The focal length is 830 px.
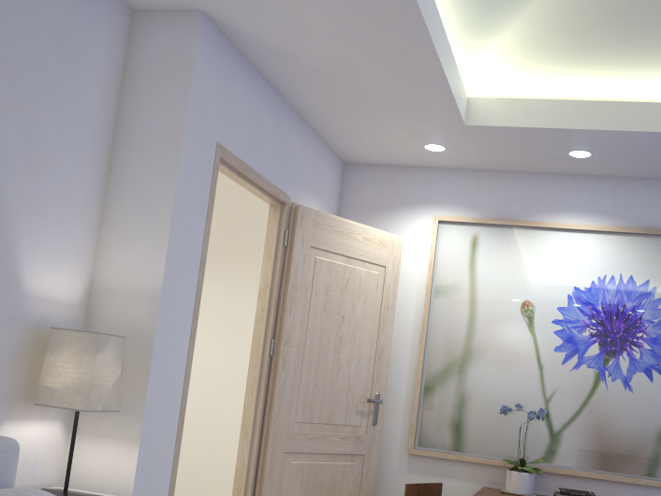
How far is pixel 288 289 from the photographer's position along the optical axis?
14.4ft

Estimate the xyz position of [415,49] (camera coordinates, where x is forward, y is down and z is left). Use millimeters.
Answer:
(3466, -818, -351)

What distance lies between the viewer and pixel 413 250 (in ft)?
16.8

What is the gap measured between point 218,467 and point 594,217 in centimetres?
278

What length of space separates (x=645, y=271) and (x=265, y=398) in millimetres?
2289

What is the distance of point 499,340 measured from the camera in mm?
4859

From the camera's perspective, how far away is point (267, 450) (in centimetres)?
424

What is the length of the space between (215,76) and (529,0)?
153 cm

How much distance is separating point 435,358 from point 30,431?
2.60 metres

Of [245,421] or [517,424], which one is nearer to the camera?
[245,421]

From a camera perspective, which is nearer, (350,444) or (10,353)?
(10,353)

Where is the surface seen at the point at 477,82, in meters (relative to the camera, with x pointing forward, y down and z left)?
(4.40, -0.87, -0.78)

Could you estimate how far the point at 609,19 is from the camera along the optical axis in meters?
3.93

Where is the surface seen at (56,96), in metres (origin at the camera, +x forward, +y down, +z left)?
(3.04, -0.53, 0.96)

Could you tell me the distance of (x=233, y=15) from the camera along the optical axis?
3396 millimetres

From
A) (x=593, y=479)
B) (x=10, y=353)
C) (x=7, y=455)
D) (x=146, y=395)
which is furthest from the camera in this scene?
(x=593, y=479)

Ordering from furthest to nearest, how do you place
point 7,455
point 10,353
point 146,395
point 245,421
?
1. point 245,421
2. point 146,395
3. point 10,353
4. point 7,455

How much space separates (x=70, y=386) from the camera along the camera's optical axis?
2.87m

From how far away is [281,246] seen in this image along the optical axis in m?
4.39

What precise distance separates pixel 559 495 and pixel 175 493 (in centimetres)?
247

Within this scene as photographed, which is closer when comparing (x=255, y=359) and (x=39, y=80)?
(x=39, y=80)

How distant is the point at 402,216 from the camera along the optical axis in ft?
17.0

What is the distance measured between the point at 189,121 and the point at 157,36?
0.37m
